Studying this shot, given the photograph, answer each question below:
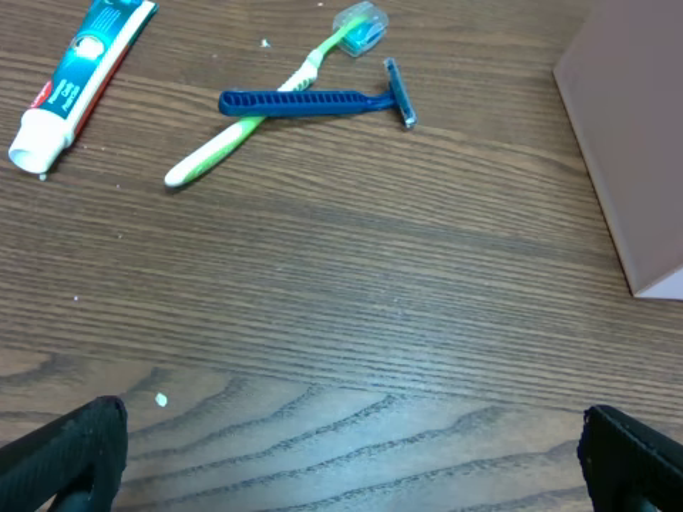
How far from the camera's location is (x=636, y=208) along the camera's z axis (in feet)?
0.784

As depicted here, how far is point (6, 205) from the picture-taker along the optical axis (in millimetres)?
208

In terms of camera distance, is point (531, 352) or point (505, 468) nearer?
point (505, 468)

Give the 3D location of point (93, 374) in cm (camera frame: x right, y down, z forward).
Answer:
(-9.5, 4.5, 17.9)

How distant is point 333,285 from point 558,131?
0.193 metres

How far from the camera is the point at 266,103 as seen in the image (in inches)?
9.45

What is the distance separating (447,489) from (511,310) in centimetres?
8.9

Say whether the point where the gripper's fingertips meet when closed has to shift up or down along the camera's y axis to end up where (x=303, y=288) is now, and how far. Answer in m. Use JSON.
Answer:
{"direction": "up", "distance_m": 0.019}

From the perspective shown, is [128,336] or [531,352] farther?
[531,352]

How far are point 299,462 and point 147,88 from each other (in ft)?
0.692

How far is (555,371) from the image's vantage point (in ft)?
0.689

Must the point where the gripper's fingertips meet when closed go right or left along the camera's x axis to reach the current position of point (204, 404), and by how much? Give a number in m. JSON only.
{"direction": "left", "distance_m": 0.055}

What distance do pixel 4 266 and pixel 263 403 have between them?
4.79 inches

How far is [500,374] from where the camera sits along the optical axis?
205 millimetres

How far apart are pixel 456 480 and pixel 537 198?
16.4 centimetres

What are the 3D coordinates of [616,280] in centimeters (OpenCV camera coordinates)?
(14.9, 1.3, 24.3)

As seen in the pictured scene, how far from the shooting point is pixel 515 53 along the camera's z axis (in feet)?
1.103

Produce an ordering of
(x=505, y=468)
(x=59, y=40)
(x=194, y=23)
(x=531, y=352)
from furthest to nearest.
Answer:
(x=194, y=23), (x=59, y=40), (x=531, y=352), (x=505, y=468)

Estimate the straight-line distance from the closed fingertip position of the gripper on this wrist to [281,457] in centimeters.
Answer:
9.3

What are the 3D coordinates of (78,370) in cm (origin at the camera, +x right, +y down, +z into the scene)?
(-10.0, 4.4, 17.8)

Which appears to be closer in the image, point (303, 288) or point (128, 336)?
point (128, 336)

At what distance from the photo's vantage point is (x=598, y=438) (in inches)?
3.43

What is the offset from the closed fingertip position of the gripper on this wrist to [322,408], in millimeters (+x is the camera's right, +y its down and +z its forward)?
(-10, 27, 90)

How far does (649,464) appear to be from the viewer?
0.072m

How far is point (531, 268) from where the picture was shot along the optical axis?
0.780 feet

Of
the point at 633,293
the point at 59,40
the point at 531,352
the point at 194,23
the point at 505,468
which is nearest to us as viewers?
the point at 505,468

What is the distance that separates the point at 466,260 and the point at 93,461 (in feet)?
0.614
